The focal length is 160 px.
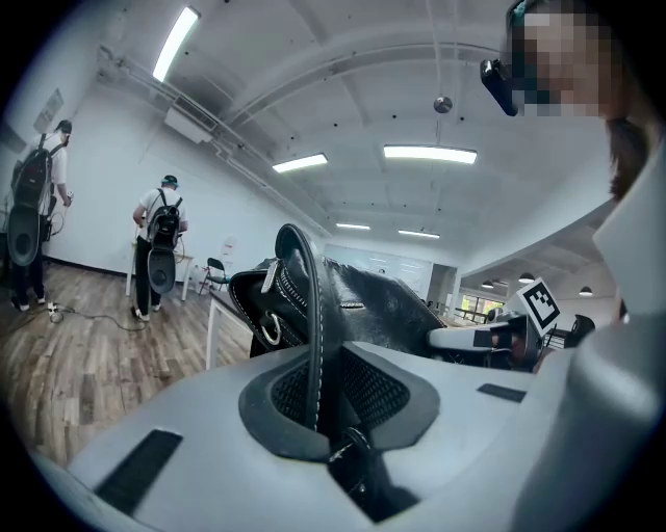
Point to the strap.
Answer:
[312,311]

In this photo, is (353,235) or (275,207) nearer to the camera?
(275,207)

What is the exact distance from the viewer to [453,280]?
5068mm

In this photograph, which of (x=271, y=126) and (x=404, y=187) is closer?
(x=271, y=126)

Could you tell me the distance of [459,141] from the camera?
1872 millimetres

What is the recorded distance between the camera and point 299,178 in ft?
15.05

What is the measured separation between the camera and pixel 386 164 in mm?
3180

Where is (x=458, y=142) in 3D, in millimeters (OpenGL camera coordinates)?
(2174, 2159, -1907)

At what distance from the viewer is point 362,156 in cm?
310.6

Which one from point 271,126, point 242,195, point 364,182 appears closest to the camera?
point 271,126

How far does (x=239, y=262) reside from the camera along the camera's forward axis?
3.66 meters

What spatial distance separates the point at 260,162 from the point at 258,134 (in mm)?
775

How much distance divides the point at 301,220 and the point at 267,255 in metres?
1.88

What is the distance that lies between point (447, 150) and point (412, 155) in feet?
1.52

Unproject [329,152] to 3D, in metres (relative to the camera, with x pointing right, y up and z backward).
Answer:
(-0.121, 2.635, -3.194)

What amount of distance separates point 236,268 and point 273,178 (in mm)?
2658

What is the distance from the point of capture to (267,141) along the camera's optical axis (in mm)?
3015

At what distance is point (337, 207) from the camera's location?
586.6 centimetres
